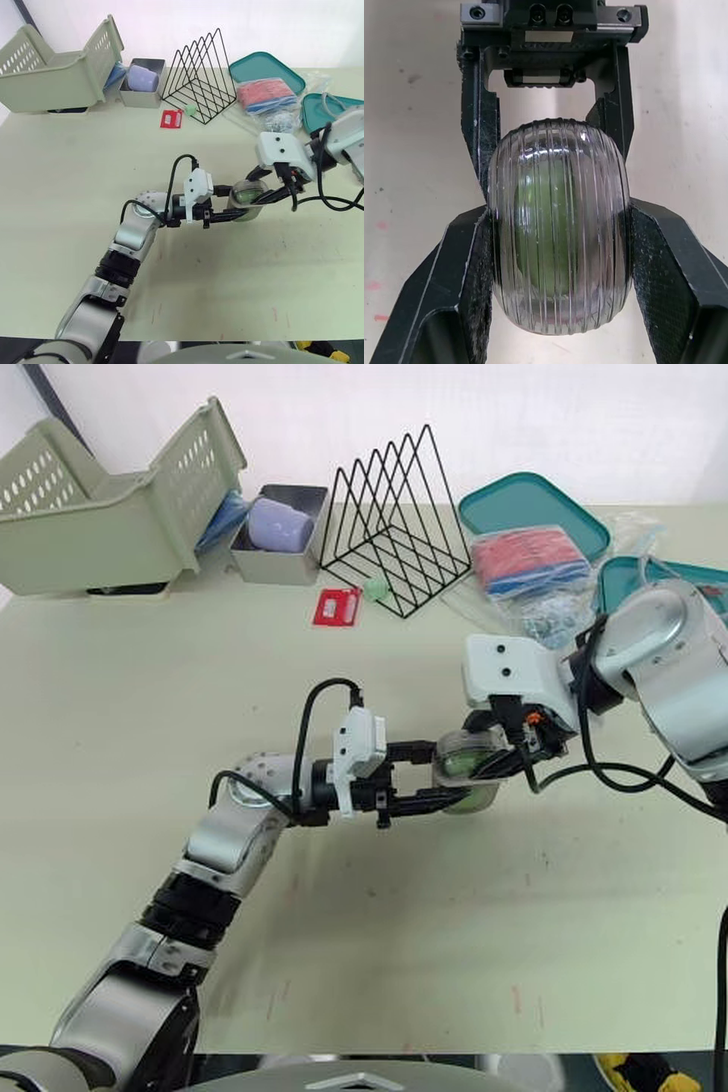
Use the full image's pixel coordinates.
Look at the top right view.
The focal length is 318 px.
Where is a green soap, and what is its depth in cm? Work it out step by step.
Location: (542, 226)
Edges: (545, 161), (545, 293)
Size in pixels = 293 - 161 = 132 px
Physical size ≈ 3.7 cm
Depth = focal length × physical size / size in pixels = 318 × 3.7 / 132 = 8.9 cm
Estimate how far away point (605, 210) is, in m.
0.089
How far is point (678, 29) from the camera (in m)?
0.219
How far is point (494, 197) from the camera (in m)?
0.097
